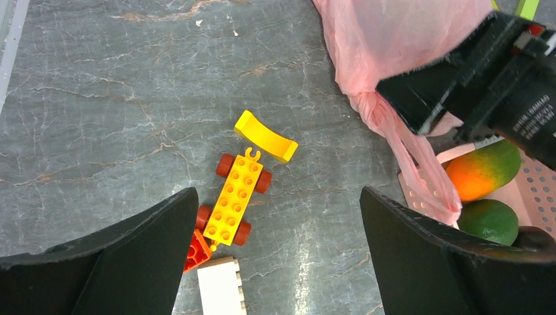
if the fingers only open to 6.8 centimeters, is the yellow brick near column 230, row 206 too wide for them?
no
To get to the yellow brick near column 230, row 206, must the green fruit near column 487, row 220 move right or left in the picture?
left
